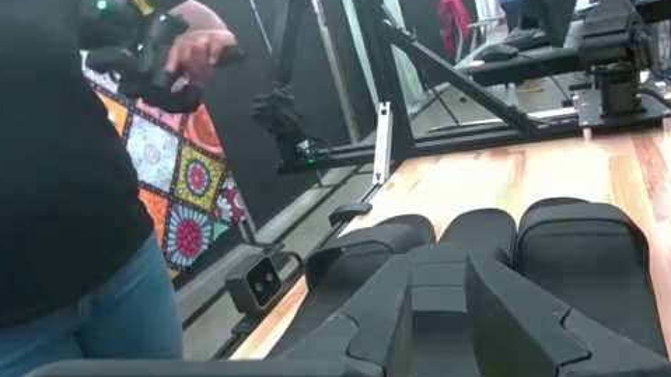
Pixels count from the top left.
- Determine whether the black slide located at (583, 258) is positioned to the right of the gripper in the frame.
[A] Yes [B] No
- A
- Tell me whether the jaws would still fall short of the black slide located at (583, 258) once pushed 0.4m along their axis.
[A] Yes [B] No
- B
